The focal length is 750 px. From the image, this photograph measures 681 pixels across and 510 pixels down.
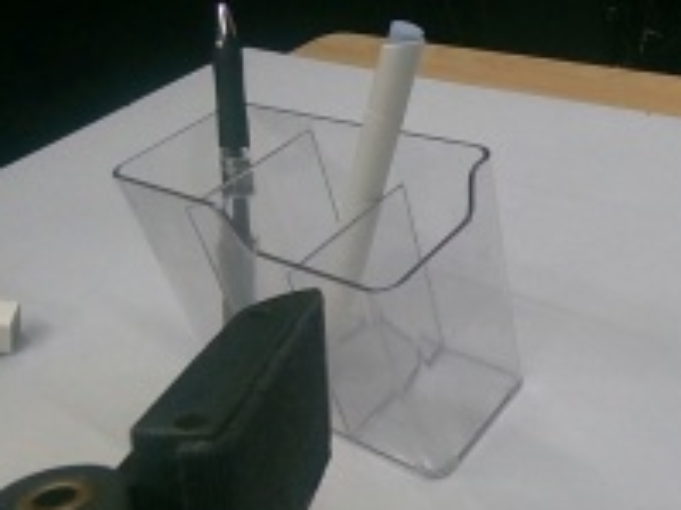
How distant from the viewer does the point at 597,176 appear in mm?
395

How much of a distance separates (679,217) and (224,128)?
21.5 centimetres

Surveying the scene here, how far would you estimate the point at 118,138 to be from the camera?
1.950ft

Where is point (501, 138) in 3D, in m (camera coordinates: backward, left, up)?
(-0.456, -0.100, 0.072)

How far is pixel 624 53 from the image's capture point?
184.9cm

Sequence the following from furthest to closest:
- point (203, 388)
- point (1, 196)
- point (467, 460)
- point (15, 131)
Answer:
point (15, 131) → point (1, 196) → point (467, 460) → point (203, 388)

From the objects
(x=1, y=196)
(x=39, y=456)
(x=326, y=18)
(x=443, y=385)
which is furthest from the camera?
(x=326, y=18)

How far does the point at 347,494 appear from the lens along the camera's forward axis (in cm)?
26.2

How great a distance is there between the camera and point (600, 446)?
24.8 cm

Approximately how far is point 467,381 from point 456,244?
0.178 ft

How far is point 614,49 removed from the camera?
1.832m

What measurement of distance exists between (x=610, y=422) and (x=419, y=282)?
0.327ft

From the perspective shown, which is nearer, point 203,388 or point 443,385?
point 203,388

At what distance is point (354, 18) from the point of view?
1521 mm

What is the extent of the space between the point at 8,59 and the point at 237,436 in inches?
41.72

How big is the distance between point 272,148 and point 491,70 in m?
0.348

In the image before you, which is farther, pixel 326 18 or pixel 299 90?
pixel 326 18

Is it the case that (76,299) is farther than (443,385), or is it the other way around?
(76,299)

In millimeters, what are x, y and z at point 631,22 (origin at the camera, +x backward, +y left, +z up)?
(-1848, -748, 602)

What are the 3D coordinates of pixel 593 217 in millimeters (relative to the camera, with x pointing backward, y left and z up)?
(-364, -128, 19)

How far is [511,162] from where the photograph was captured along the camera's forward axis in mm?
429

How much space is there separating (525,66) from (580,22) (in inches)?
42.10

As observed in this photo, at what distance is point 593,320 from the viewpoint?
11.93 inches
